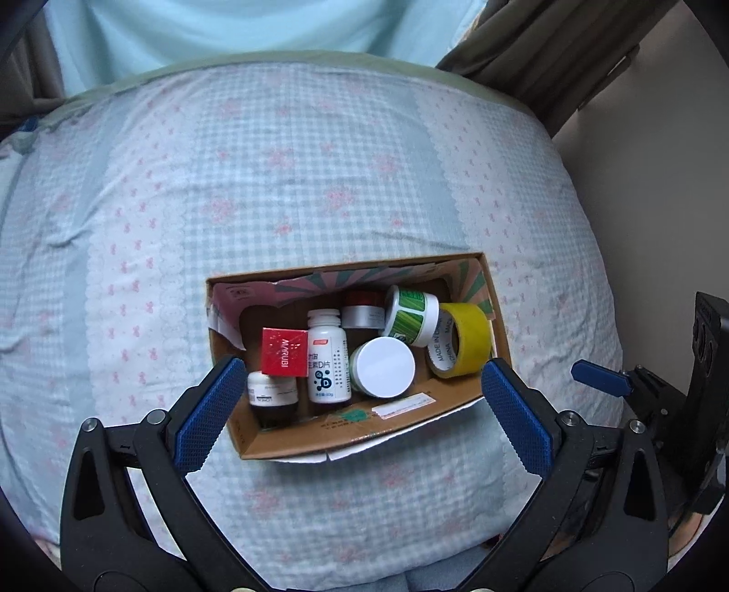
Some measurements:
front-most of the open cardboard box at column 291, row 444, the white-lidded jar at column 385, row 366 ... open cardboard box
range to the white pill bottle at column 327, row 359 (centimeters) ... 29
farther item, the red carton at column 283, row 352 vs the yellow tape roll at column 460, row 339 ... yellow tape roll
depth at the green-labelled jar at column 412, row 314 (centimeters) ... 31
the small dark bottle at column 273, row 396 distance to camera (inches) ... 10
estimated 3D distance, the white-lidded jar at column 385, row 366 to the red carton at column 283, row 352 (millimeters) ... 120
